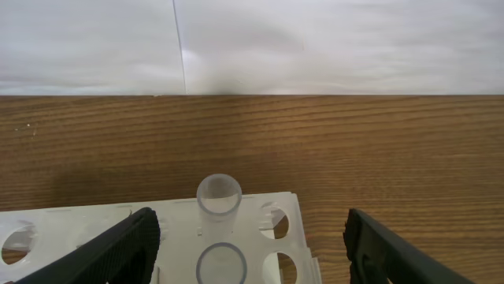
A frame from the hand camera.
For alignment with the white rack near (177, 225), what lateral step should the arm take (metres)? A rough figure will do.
Something like 0.04 m left.

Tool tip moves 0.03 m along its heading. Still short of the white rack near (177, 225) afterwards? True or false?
false

